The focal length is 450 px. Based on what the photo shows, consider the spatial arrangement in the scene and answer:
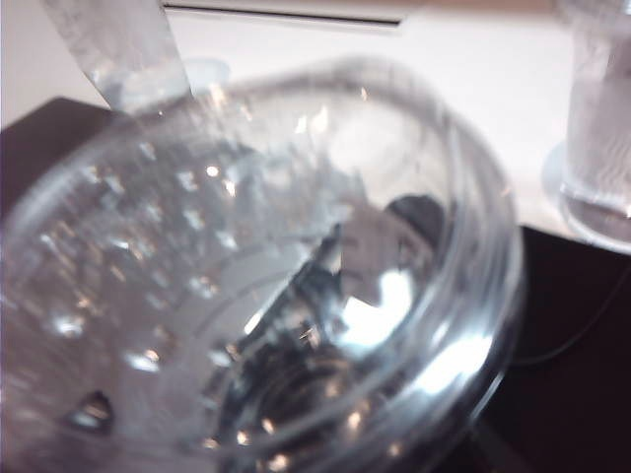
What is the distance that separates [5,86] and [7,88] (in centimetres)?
1.0

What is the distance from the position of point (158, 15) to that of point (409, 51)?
199 millimetres

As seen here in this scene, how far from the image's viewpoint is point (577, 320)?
181 mm

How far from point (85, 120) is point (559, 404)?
36.9 cm

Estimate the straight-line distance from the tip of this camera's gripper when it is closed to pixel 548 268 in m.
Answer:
0.153

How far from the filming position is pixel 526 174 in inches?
9.84

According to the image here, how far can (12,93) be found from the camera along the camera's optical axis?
484 mm

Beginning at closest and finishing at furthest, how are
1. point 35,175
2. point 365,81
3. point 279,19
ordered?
point 35,175 → point 365,81 → point 279,19

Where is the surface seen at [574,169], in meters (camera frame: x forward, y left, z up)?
(0.204, -0.115, 0.030)

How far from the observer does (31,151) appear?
33.9 cm

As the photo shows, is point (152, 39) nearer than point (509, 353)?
No

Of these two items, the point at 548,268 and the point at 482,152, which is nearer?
the point at 548,268

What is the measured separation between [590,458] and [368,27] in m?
0.392

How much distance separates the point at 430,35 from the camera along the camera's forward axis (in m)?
0.389

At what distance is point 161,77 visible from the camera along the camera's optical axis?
0.352 meters

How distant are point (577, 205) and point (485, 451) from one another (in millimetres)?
173

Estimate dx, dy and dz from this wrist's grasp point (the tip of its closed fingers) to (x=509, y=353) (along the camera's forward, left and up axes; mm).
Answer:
(80, -82, -9)

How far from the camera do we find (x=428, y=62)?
14.09 inches

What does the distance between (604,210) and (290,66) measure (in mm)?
286

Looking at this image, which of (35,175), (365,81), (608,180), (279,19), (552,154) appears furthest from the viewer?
(279,19)

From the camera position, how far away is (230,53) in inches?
17.59

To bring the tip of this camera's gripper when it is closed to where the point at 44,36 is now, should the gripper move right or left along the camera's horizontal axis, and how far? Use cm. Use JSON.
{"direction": "left", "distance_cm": 36.5}

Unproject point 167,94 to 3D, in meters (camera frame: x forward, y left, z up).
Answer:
(0.362, 0.124, 0.113)

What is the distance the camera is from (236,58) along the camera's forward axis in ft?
1.431

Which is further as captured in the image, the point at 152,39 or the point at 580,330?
the point at 152,39

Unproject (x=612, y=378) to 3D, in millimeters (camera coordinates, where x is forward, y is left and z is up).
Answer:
(163, -106, -52)

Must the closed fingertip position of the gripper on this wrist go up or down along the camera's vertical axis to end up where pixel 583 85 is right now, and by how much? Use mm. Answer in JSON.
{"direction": "up", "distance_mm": 95}
